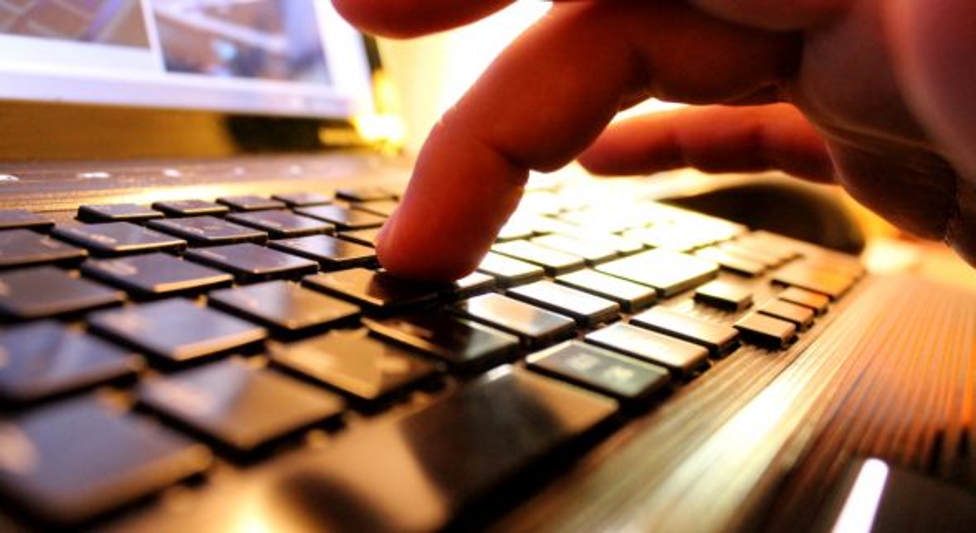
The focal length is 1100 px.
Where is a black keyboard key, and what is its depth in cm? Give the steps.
Position in the image: (239, 403)
Edges: (139, 394), (341, 411)
Apparent span = √((341 - 139)² + (411 - 394)²) = 203 px
Actual span ≈ 1.8 cm
Depth = focal length × actual span / apparent span = 1100 × 1.8 / 203 = 9.8 cm
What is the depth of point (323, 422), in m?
0.10
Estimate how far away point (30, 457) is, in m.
0.09
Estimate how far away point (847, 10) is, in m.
0.13
